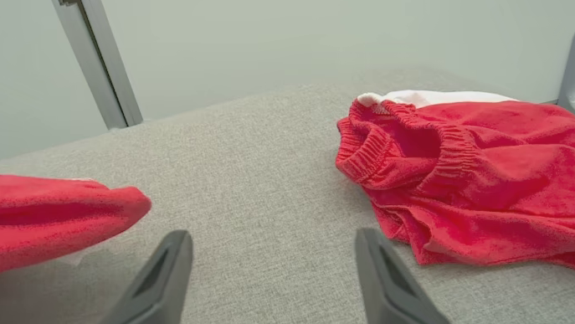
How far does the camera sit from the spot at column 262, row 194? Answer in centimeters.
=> 31.1
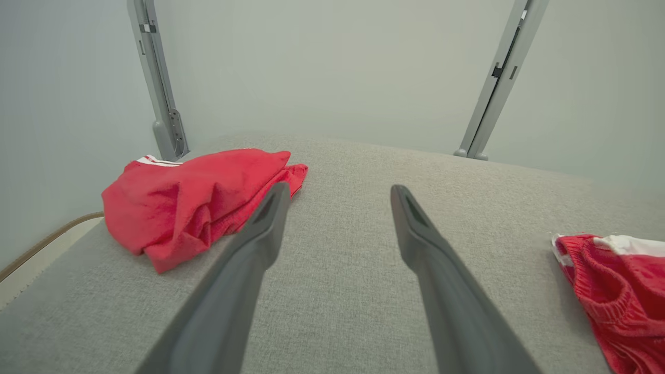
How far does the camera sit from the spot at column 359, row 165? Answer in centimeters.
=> 39.2
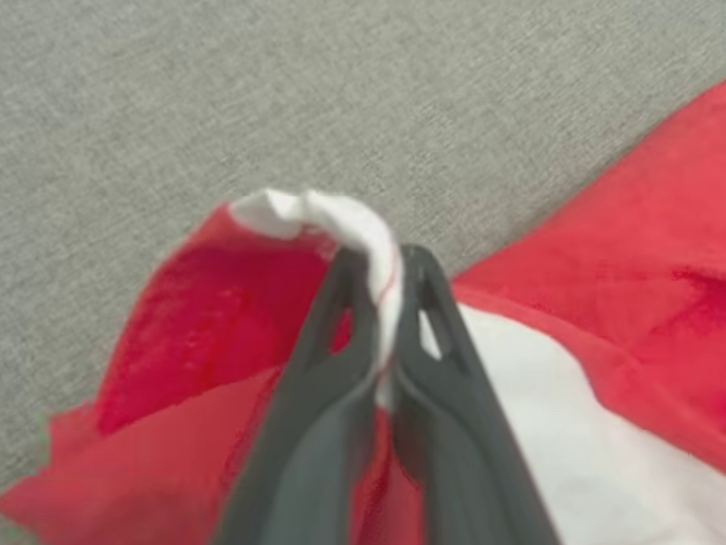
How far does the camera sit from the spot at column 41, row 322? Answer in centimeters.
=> 18.3
